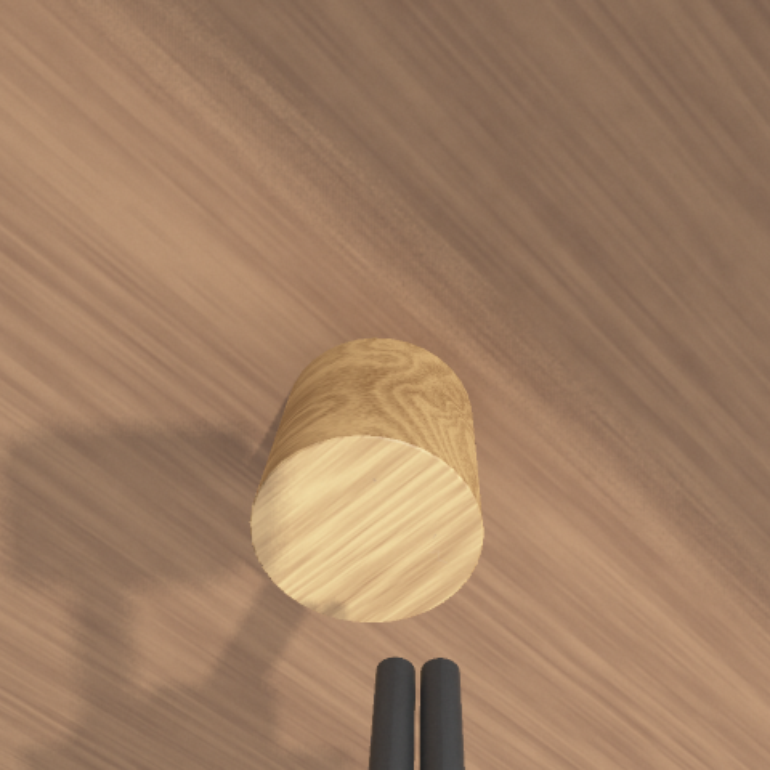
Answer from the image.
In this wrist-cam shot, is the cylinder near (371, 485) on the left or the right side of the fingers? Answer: left
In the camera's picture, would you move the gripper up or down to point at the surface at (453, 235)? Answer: up
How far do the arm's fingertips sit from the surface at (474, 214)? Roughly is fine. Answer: 121 mm
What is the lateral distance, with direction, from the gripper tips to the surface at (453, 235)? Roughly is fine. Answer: right: 8 mm
